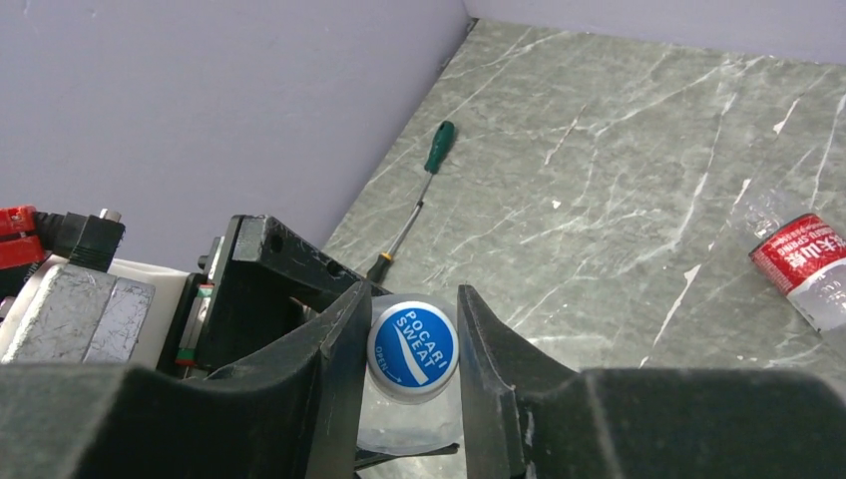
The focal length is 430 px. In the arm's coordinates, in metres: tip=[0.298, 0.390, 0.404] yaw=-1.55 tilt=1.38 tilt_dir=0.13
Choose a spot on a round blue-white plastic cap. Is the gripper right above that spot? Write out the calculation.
Round blue-white plastic cap: pixel (412, 339)
Going straight down, the gripper lands at: (612, 407)
Gap right in the picture: about 0.004 m
Gap up in the picture: about -0.018 m, ignoring height (the point only appears above the landing spot because of the viewpoint)
Picture right, in the arm's axes = (cos(yaw), sin(yaw)) = (cos(-1.55), sin(-1.55)) = (0.021, -1.000)
Picture up, in the arm's axes = (-sin(yaw), cos(yaw)) = (1.000, 0.021)
Move = gap right * picture right + gap up * picture up = 0.004 * (0.021, -1.000) + (-0.018) * (1.000, 0.021) = (-0.018, -0.004) m
Target = tip + move = (0.298, 0.390) + (-0.018, -0.004) = (0.280, 0.386) m
Length of the move = sqrt((-0.018)^2 + (-0.004)^2) = 0.018 m
Lined up (within 0.02 m)? 0.018 < 0.02, so yes
